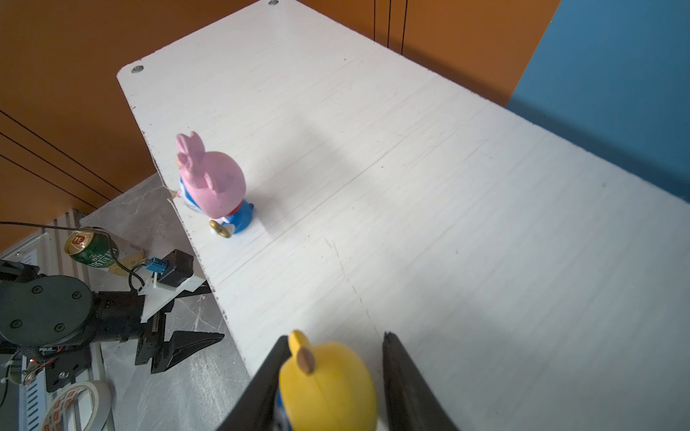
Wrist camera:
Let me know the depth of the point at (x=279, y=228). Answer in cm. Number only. 13.2
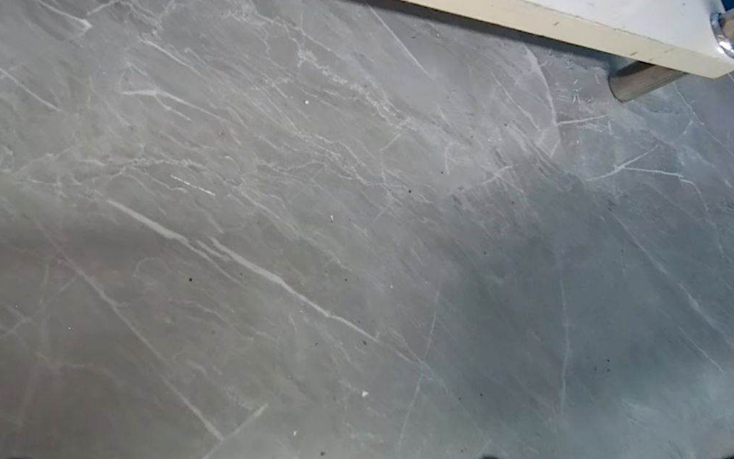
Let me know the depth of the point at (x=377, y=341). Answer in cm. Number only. 22.1
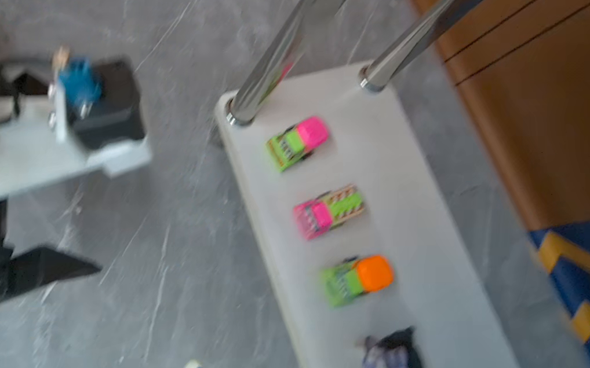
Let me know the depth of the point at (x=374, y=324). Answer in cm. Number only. 38.0
